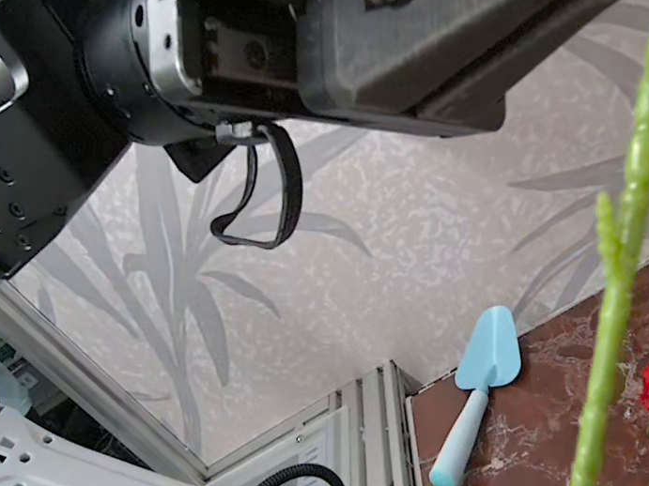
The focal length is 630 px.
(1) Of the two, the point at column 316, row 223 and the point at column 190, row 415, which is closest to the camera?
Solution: The point at column 316, row 223.
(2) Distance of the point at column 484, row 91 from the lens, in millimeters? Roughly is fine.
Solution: 154 mm.
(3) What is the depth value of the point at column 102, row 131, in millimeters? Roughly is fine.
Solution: 236 mm.
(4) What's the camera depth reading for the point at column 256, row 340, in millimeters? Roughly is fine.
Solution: 739 mm.
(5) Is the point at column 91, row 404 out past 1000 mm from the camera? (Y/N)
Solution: N.
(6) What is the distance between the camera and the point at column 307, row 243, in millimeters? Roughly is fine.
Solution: 682 mm.
